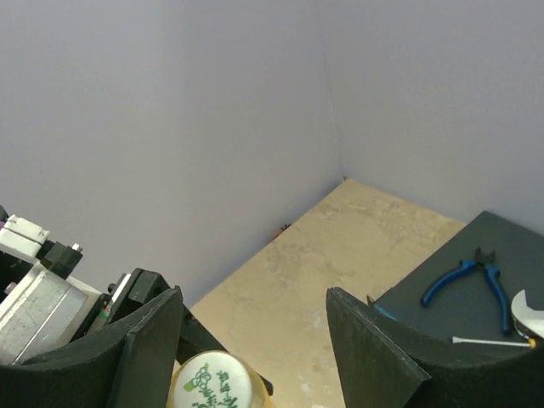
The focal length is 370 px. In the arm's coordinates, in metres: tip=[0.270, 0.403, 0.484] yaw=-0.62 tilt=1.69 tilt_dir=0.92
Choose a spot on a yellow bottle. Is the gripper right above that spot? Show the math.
Yellow bottle: pixel (214, 382)
Going straight down, the gripper lands: below the picture
Error right in the picture ≈ -0.020 m
Error up in the picture ≈ -0.023 m (measured in the arm's xy plane; from this camera angle, the point appears above the landing spot)
Picture right, in the arm's axes = (cos(yaw), sin(yaw)) = (cos(-0.62), sin(-0.62)) = (0.814, -0.581)
Picture up, in the arm's axes = (-sin(yaw), cos(yaw)) = (0.581, 0.814)
Move = error right × picture right + error up × picture up = -0.020 × (0.814, -0.581) + (-0.023) × (0.581, 0.814) = (-0.030, -0.007) m
Goal = tip + move = (0.270, 0.403) + (-0.030, -0.007) = (0.240, 0.396) m
Distance to move = √((-0.030)² + (-0.007)²) = 0.031 m
Lined up (within 0.02 m)? 0.031 ≥ 0.02, so no
